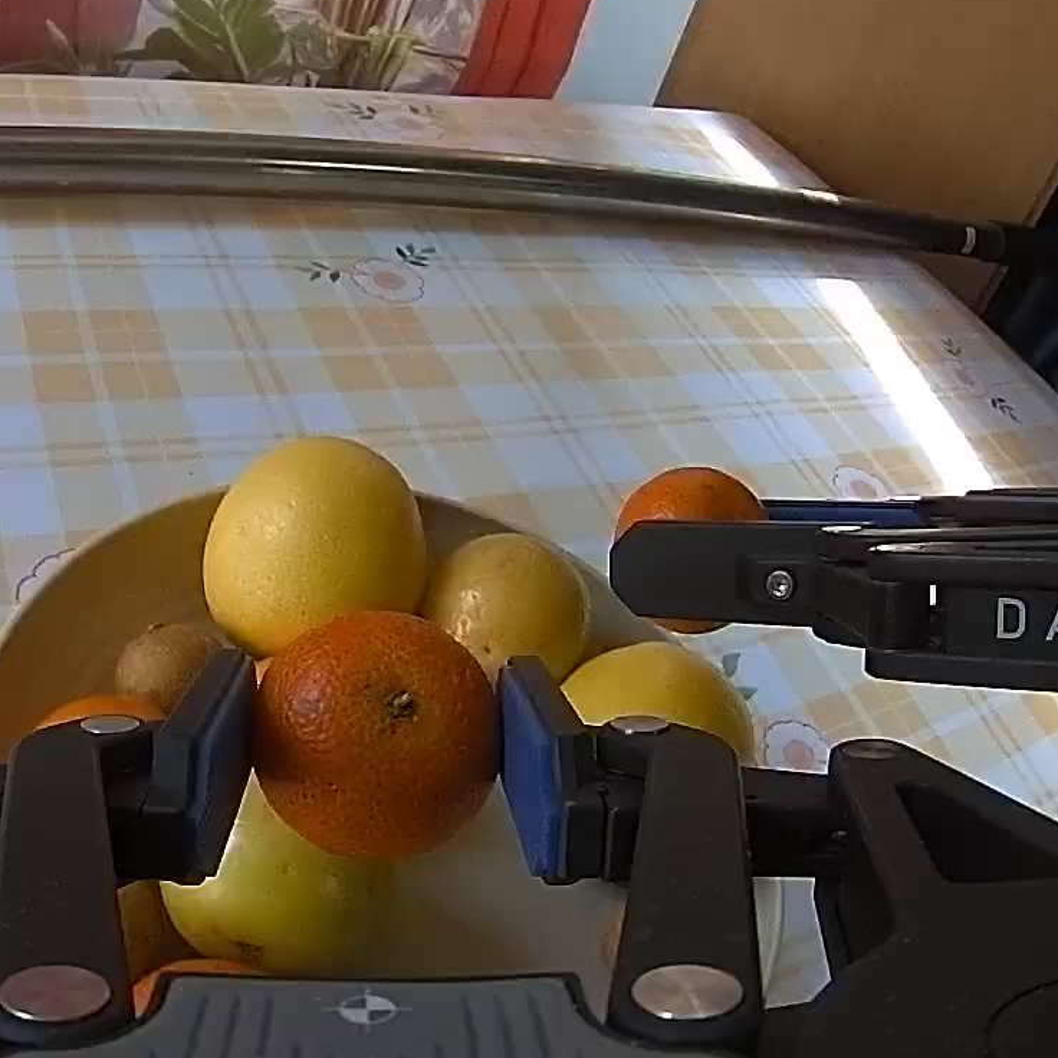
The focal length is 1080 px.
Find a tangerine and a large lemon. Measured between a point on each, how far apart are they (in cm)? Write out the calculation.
Tangerine: pixel (377, 730), depth ~ 12.7 cm
Large lemon: pixel (314, 536), depth ~ 24.9 cm
Gap in the image plane ~ 1.8 cm
Depth gap = 24.9 - 12.7 = 12.2 cm
Total distance = sqrt(gap in the image plane**2 + depth gap**2) = sqrt(1.8**2 + 12.2**2) = 12.3 cm
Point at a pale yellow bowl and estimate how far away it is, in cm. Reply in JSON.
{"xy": [473, 912], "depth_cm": 23.6}
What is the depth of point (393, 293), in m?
0.43
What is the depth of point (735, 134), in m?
0.71
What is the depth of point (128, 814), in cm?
9.7
